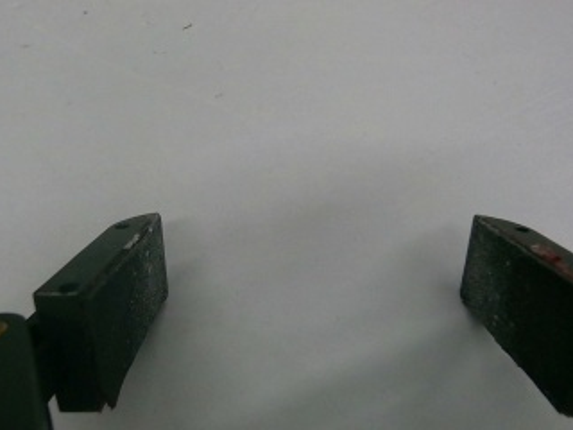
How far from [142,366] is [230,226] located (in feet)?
0.15

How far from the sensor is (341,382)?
10.1cm

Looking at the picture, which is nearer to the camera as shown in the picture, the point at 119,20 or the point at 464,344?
the point at 464,344

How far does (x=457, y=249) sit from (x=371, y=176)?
3.4cm

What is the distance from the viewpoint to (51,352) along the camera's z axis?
6.2cm

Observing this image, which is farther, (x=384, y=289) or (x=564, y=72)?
(x=564, y=72)

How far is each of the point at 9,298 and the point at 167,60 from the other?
99 millimetres

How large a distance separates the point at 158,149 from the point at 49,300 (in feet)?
0.26

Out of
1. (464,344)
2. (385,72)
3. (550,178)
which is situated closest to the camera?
(464,344)

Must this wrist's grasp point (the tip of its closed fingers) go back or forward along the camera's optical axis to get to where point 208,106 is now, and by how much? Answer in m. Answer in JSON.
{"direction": "forward", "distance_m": 0.025}

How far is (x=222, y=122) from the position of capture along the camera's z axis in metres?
0.14

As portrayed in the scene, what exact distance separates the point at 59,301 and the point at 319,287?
0.225 feet

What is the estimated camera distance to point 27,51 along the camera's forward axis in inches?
5.93

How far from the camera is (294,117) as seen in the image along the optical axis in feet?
0.45

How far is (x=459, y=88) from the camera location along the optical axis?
14.4 centimetres

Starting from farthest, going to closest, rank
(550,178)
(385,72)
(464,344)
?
(385,72) → (550,178) → (464,344)

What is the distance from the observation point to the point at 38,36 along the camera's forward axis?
155 millimetres

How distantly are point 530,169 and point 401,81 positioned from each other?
0.05m

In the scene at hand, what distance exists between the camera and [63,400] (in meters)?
0.07

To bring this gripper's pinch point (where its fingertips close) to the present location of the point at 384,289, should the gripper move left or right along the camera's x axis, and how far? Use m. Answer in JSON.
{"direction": "right", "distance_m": 0.021}

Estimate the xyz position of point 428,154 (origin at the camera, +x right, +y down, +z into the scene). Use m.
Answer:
(0.047, -0.020, 0.131)

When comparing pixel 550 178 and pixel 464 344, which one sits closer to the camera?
pixel 464 344

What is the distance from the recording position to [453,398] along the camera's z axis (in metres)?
0.10

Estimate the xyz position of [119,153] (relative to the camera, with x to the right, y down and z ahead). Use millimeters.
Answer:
(-56, -21, 129)

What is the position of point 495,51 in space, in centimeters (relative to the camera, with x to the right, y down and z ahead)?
(8.1, -6.4, 15.3)

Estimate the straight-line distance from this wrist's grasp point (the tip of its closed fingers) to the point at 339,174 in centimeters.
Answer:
2.7

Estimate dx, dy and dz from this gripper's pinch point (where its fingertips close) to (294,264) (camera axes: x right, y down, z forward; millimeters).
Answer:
(-4, 7, 0)
